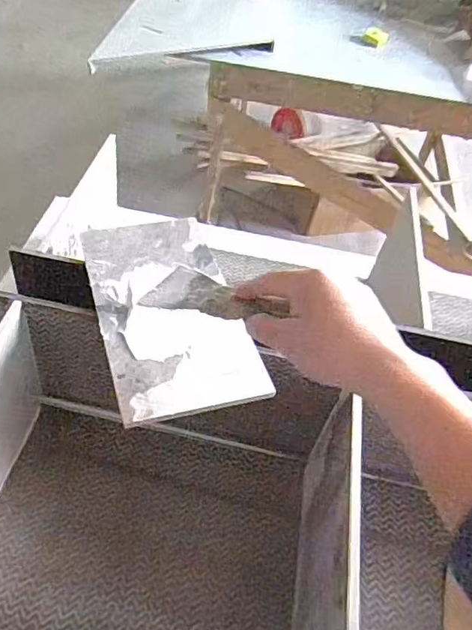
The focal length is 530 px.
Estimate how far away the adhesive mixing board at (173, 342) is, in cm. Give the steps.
Endpoints: (156, 221), (199, 412)
Physical span ≈ 21.4 cm
Span in pixels = √((199 - 156)² + (412 - 221)²) = 196 px
Distance = focal length · physical span / span in pixels = 530 · 21.4 / 196 = 57.9 cm
